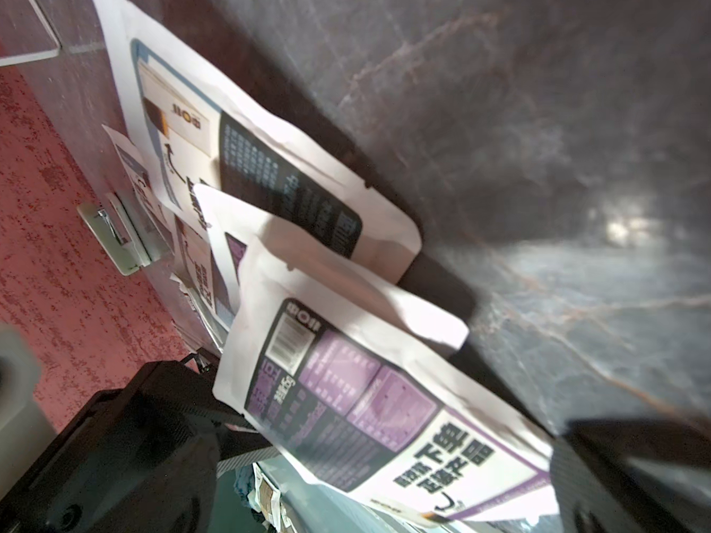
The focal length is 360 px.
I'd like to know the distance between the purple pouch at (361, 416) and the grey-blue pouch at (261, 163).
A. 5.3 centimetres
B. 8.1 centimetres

B

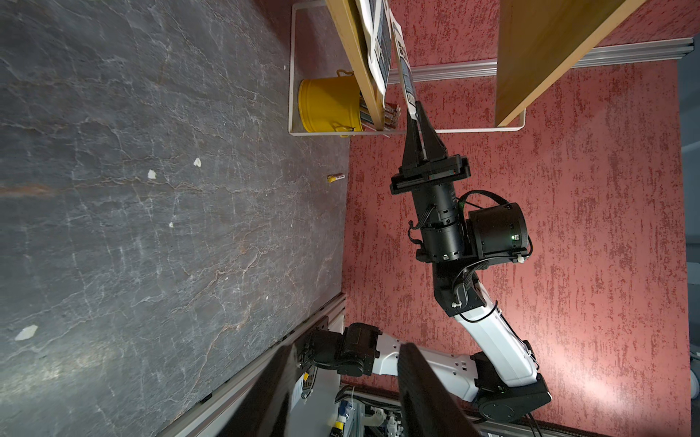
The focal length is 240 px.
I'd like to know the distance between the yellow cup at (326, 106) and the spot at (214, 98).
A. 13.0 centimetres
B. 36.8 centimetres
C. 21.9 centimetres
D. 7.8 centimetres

C

